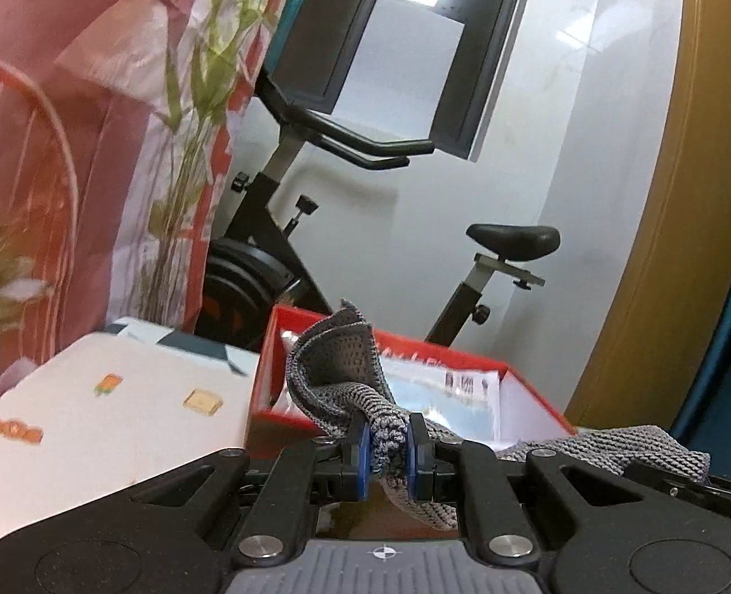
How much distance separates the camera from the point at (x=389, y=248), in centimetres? about 132.4 cm
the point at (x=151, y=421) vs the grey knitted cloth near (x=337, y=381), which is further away the point at (x=151, y=421)
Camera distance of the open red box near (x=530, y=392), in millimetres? about 463 mm
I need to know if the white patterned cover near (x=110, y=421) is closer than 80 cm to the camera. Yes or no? yes
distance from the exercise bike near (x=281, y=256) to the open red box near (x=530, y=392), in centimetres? about 73.1 cm
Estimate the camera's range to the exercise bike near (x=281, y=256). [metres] about 1.036 m
